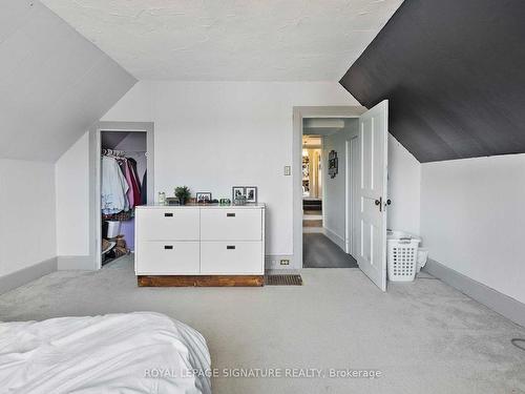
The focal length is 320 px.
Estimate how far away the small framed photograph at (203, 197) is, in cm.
405.1
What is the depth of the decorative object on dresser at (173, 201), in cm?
376.5
